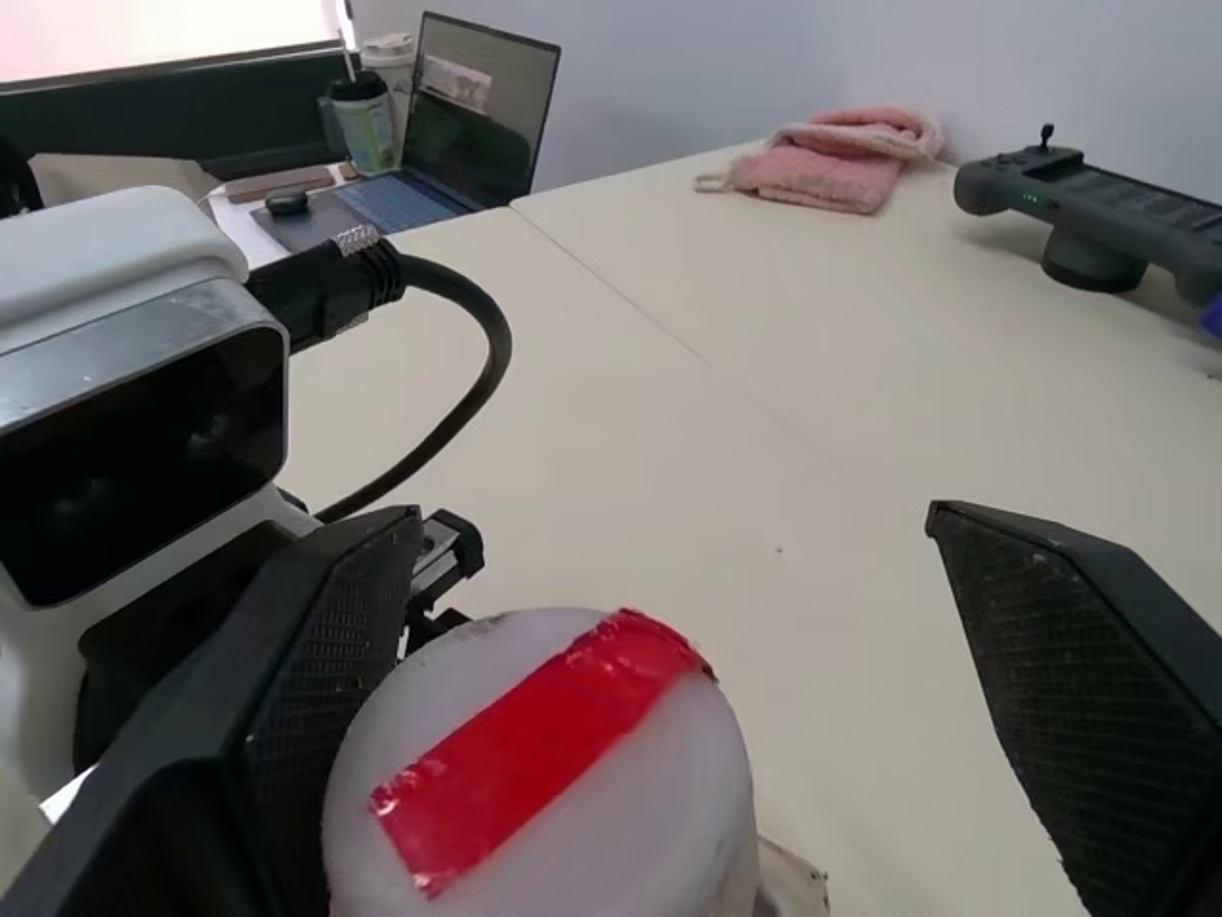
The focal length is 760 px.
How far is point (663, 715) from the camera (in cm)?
7.4
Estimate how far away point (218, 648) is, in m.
0.06
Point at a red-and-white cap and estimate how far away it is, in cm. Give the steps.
Pixel: (545, 784)
Edges: (337, 762), (747, 762)
Apparent size = 747 - 337 = 410 px
Physical size ≈ 3.9 cm
Depth = focal length · physical size / apparent size = 760 · 3.9 / 410 = 7.2 cm
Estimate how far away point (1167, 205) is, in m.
0.48
